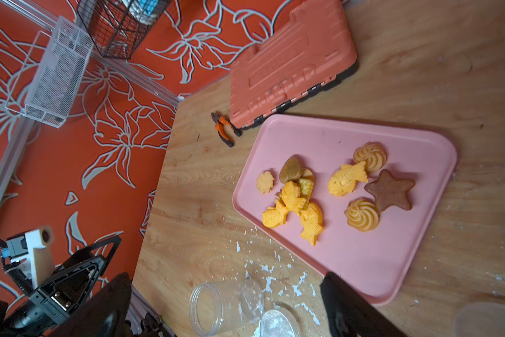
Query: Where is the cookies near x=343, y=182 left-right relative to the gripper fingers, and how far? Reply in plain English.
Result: Just about 17.4 cm to the right.
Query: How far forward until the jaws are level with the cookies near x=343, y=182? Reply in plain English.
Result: 19.5 cm forward.
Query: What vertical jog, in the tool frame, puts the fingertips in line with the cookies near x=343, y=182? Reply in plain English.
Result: Move 5.7 cm down.
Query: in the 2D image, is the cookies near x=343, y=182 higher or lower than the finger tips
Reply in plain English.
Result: In the 2D image, the cookies near x=343, y=182 appears higher than the finger tips.
